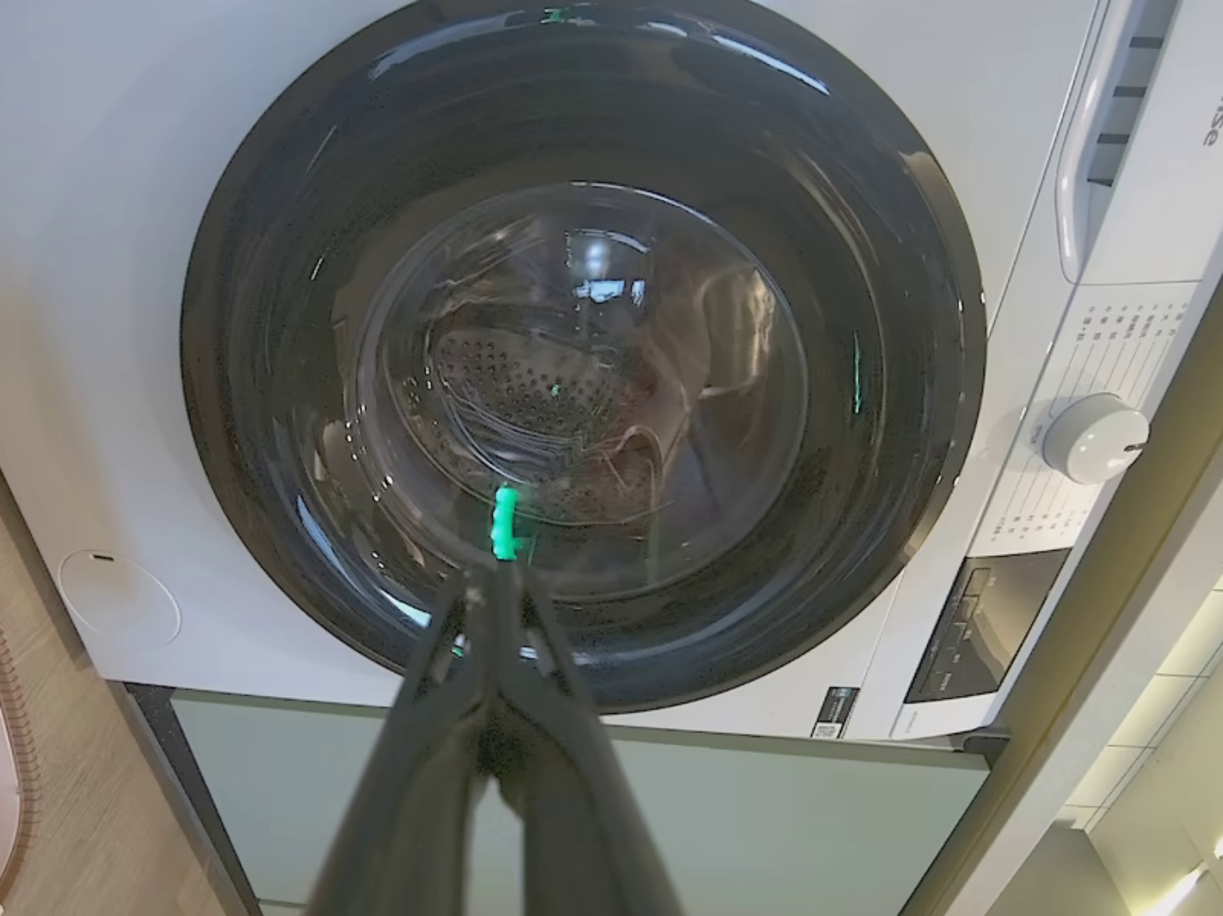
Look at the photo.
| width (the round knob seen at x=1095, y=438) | 5 cm |
